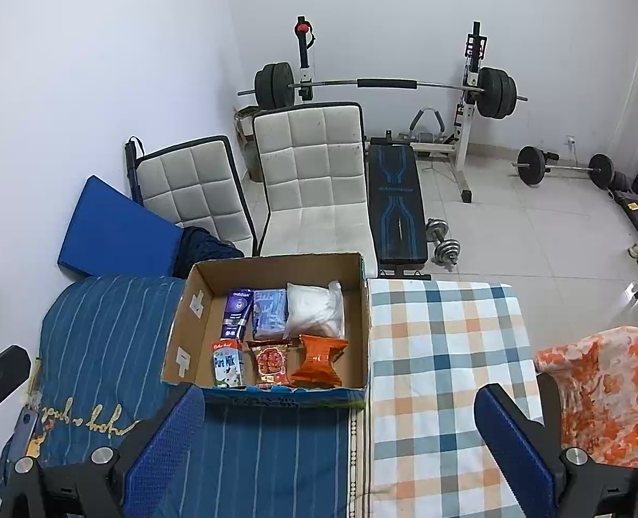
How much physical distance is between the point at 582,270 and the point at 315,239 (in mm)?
1578

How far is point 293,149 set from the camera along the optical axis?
117.3 cm

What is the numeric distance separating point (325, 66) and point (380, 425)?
2.077 metres

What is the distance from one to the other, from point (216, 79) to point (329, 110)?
99.2cm

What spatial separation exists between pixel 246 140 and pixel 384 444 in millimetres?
2057

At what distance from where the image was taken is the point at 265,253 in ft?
3.906

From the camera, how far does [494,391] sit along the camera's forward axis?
91 mm

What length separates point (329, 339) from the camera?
21.85 inches

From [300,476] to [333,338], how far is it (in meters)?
0.247

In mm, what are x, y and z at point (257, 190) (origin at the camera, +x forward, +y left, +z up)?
(2199, 425, 478)

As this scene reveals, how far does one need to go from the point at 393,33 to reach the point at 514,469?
2.211 m

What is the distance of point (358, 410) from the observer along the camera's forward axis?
0.506 m

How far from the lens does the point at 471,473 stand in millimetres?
399

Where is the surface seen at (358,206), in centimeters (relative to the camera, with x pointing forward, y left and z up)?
(130.2, -15.7, 21.5)

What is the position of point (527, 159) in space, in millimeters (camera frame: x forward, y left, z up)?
(1913, -1470, 755)

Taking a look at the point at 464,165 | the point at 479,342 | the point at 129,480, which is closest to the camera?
the point at 129,480

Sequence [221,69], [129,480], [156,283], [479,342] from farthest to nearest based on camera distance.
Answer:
[221,69]
[156,283]
[479,342]
[129,480]

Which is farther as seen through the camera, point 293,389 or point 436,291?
point 436,291

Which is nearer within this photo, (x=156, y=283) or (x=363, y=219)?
(x=156, y=283)

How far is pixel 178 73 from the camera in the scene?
1.260 metres

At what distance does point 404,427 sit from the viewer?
1.556 ft

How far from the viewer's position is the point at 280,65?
1635 millimetres

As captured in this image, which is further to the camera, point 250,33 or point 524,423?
point 250,33
